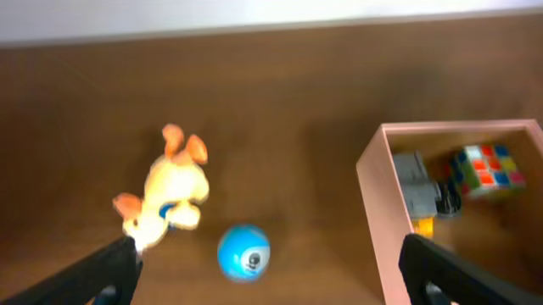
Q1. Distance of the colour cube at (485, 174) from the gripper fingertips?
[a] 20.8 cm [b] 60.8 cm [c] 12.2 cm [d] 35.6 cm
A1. [d] 35.6 cm

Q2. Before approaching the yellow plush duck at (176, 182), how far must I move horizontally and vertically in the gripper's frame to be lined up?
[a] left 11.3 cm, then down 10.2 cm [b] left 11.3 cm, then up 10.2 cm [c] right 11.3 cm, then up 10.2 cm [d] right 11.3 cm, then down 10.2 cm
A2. [a] left 11.3 cm, then down 10.2 cm

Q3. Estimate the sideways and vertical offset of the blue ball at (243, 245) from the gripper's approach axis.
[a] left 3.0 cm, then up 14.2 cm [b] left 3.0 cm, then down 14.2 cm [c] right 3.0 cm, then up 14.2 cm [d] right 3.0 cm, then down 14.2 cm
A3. [b] left 3.0 cm, then down 14.2 cm

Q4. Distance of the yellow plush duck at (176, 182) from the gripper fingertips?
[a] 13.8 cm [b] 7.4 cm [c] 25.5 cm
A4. [c] 25.5 cm

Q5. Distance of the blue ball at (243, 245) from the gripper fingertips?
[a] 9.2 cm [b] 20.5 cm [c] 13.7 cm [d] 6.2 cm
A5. [b] 20.5 cm

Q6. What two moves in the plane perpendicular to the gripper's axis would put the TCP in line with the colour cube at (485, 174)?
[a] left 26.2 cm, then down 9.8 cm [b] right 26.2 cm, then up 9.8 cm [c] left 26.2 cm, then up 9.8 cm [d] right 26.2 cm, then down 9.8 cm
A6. [d] right 26.2 cm, then down 9.8 cm

